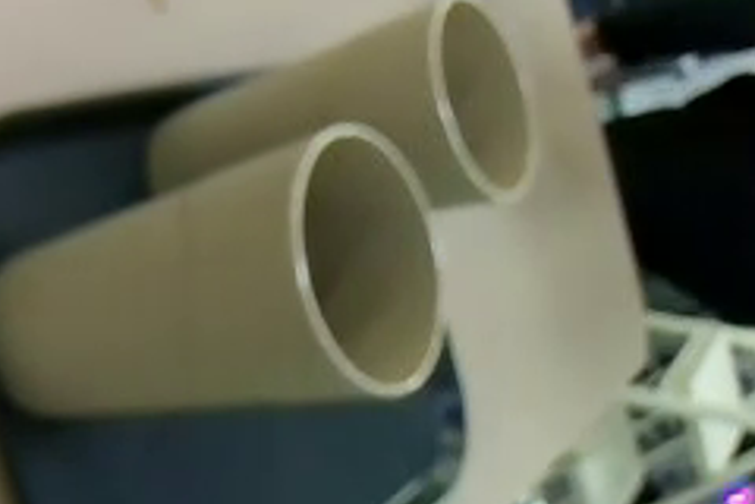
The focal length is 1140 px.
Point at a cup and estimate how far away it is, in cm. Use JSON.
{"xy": [265, 285], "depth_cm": 33.2}
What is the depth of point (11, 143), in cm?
43.8
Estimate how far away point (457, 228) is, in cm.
76.1
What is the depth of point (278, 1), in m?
0.618
